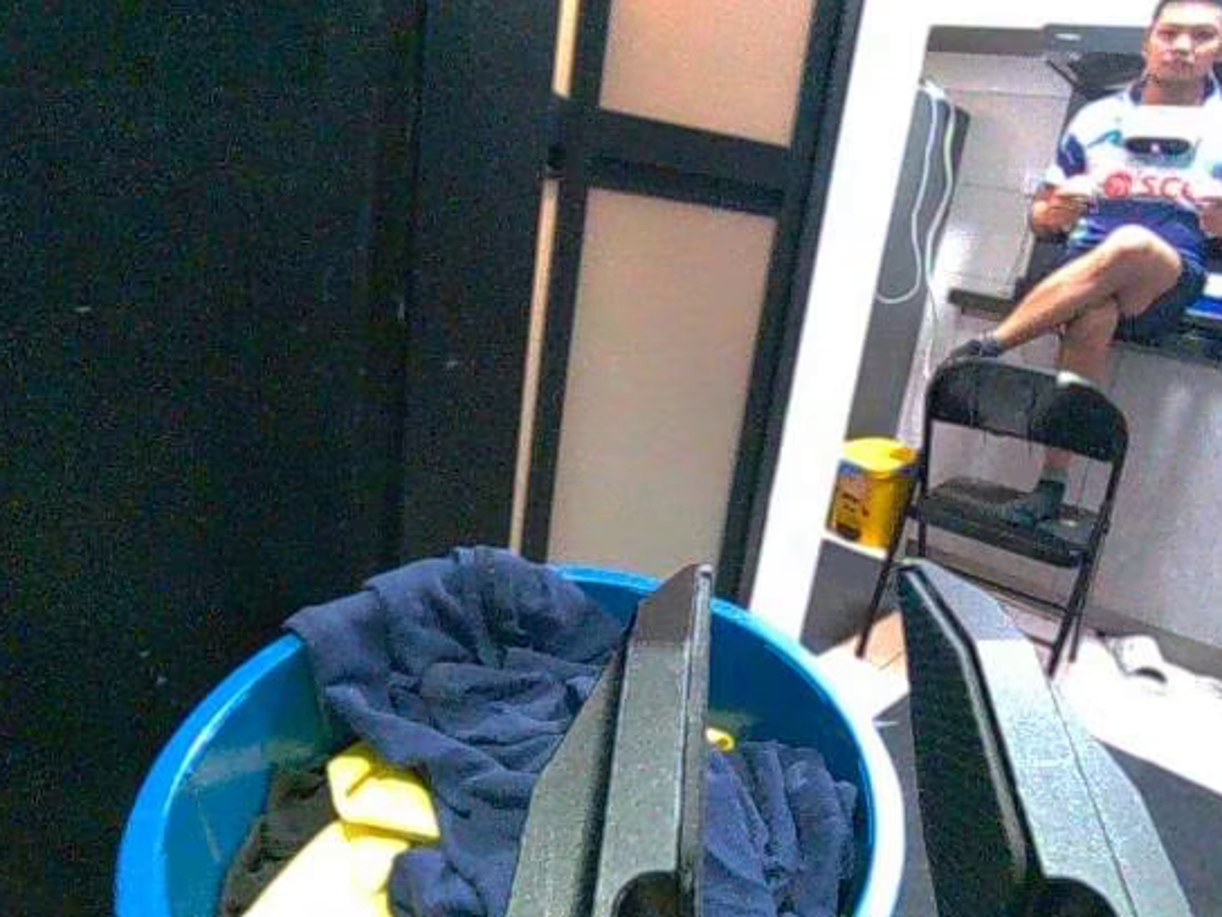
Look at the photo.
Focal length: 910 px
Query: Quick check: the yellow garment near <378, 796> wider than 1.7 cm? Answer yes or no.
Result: Yes.
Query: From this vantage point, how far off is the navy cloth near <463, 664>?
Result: 46.6 cm.
